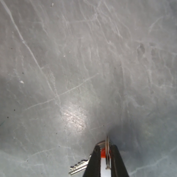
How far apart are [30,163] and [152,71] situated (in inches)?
5.67

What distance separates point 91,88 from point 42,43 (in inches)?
2.26

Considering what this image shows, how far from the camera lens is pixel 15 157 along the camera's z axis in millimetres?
131

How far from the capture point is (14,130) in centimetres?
12.7

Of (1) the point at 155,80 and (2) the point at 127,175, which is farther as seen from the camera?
(1) the point at 155,80

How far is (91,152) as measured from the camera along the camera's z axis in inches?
4.45

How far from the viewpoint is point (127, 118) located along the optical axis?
10.1cm

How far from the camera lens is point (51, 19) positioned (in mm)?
103

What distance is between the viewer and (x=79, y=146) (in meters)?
0.12

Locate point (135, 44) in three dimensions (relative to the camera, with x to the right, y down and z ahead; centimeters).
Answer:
(4.0, -3.5, 9.1)

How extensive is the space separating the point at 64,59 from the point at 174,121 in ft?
0.36

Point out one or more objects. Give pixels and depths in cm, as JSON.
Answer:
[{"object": "red key", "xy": [79, 166], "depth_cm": 11.8}]

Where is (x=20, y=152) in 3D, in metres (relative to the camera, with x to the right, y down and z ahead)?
(-0.067, 0.060, 0.129)

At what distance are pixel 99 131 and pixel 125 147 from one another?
0.094ft

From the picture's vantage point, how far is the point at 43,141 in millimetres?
122

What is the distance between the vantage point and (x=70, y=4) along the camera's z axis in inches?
3.86

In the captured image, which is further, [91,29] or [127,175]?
[91,29]
